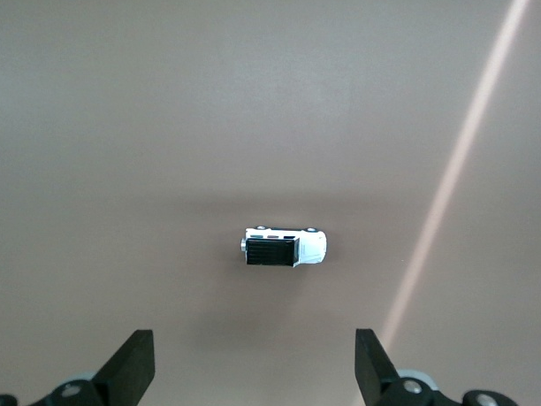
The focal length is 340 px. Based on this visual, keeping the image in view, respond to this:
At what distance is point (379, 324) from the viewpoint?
578 mm

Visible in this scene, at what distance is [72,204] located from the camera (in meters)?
0.562

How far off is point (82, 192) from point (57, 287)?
0.180 meters

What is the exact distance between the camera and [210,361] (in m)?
0.607

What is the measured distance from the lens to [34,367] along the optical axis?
626 millimetres

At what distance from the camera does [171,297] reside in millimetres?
586

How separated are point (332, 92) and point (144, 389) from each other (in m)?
0.459

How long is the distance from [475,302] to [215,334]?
1.461ft

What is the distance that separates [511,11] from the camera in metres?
0.476

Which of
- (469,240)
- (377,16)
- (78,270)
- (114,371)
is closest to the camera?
(114,371)

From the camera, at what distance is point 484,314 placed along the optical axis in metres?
0.566

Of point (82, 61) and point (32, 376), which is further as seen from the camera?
point (32, 376)

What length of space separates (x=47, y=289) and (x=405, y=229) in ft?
2.015

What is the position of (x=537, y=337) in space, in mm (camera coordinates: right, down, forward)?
(457, 229, 569)

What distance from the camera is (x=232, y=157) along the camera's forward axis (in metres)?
0.536

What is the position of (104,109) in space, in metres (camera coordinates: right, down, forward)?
(-0.255, -0.144, 0.529)

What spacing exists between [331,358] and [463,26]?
56.4 centimetres

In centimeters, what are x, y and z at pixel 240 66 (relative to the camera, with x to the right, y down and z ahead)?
(-4.4, -20.1, 50.8)

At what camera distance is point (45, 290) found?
0.594 m

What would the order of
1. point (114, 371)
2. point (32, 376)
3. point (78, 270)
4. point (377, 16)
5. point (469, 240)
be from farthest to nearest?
1. point (32, 376)
2. point (78, 270)
3. point (469, 240)
4. point (377, 16)
5. point (114, 371)

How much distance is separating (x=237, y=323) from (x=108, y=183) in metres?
0.316

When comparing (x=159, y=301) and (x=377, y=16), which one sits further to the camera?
(x=159, y=301)

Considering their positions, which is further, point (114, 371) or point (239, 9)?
point (239, 9)
